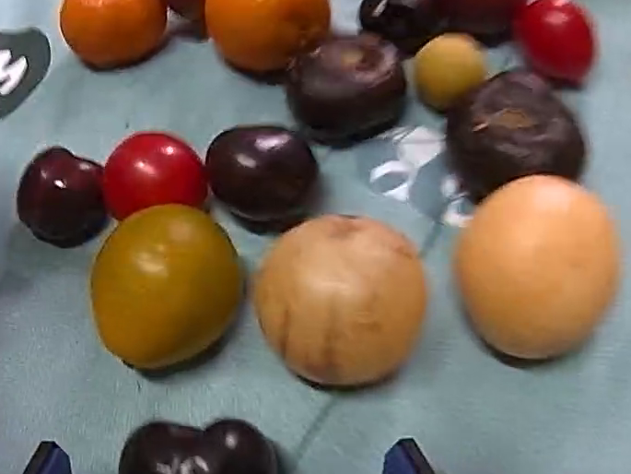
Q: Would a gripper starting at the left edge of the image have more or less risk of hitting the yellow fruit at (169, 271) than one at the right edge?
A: more
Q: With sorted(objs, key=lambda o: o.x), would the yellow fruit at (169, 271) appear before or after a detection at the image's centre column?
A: before
